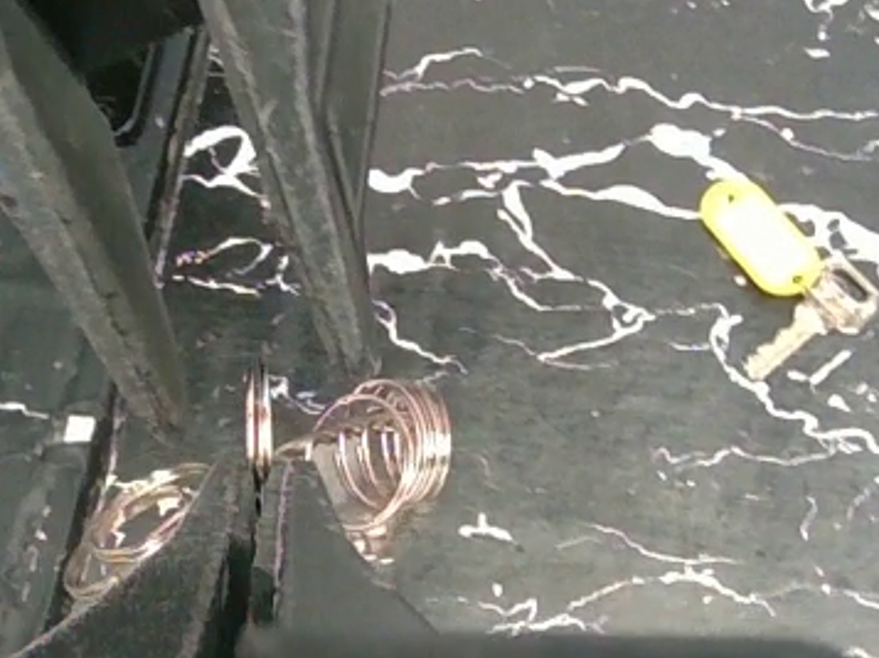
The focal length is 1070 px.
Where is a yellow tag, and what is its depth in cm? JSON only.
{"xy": [771, 247], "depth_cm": 36.2}
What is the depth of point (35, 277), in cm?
40.9
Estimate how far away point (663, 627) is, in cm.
33.3
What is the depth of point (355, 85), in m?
0.182
